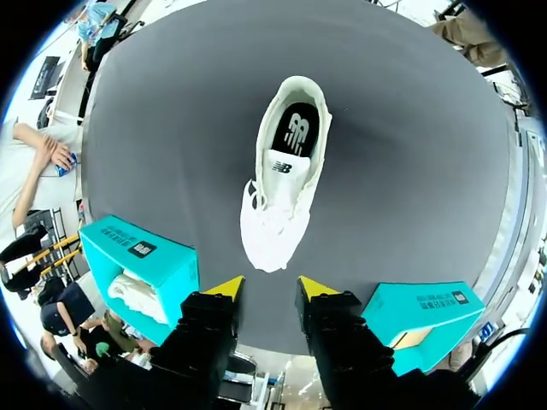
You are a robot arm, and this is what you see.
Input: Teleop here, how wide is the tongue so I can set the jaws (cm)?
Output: Maybe 4.8cm.
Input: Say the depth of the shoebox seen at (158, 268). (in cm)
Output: Roughly 27.7cm.
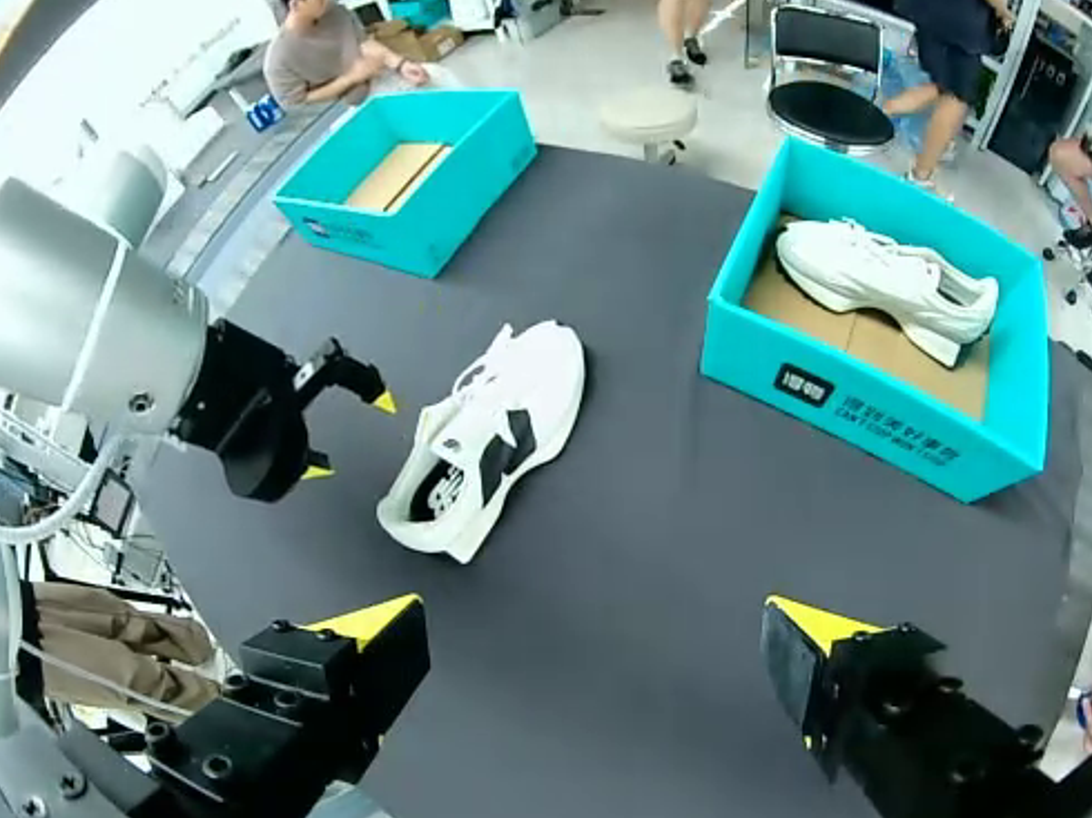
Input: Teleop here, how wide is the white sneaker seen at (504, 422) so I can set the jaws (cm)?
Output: Maybe 11.4cm.
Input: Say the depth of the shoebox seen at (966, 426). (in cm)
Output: Roughly 32.1cm.
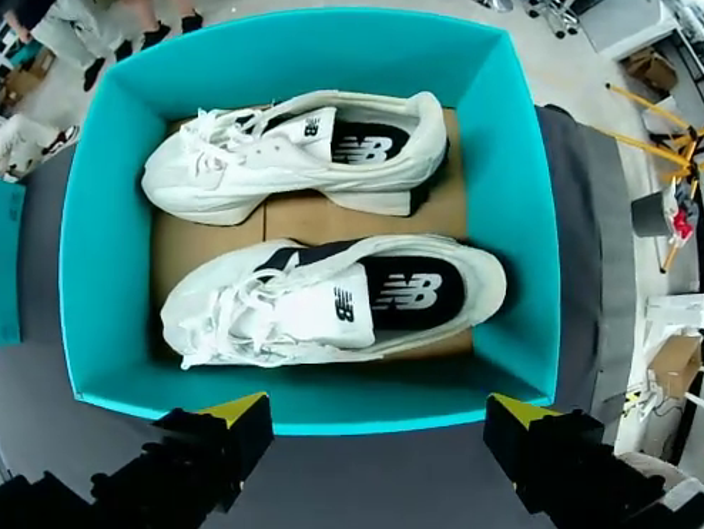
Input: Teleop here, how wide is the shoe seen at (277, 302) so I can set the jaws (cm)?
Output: Maybe 8.3cm.
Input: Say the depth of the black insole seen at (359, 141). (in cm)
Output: Roughly 24.6cm.
